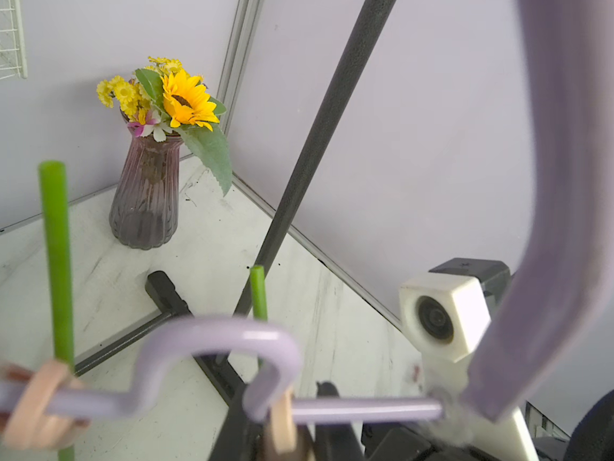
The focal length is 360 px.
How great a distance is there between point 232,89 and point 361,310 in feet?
1.581

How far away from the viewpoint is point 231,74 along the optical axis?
2.283ft

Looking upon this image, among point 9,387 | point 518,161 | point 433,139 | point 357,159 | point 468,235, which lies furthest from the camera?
point 357,159

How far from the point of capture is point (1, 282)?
1.484 ft

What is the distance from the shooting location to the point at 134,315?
0.495 m

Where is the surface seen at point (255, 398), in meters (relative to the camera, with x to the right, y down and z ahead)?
(-0.010, 0.030, 0.072)

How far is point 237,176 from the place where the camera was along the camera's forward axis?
0.838 m

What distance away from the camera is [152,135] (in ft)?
1.381

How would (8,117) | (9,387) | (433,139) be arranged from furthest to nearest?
1. (433,139)
2. (8,117)
3. (9,387)

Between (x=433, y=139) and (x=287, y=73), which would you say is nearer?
(x=433, y=139)

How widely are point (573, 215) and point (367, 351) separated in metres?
0.591

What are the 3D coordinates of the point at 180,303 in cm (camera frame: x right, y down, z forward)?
(-18.0, 9.5, 50.9)

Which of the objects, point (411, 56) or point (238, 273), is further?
point (238, 273)

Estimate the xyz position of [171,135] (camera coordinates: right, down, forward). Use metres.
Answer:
(-0.166, -0.109, 0.424)

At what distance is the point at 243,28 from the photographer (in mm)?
636

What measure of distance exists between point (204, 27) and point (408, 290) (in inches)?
23.08

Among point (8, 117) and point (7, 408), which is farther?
point (8, 117)

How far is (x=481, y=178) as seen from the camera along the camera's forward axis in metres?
0.549

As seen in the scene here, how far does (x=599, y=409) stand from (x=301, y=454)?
20.3cm

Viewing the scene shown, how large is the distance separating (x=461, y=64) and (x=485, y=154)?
12.6 cm

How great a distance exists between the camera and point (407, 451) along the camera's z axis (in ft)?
0.563

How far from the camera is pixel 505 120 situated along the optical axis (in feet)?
1.645

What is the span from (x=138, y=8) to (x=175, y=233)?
1.069 feet
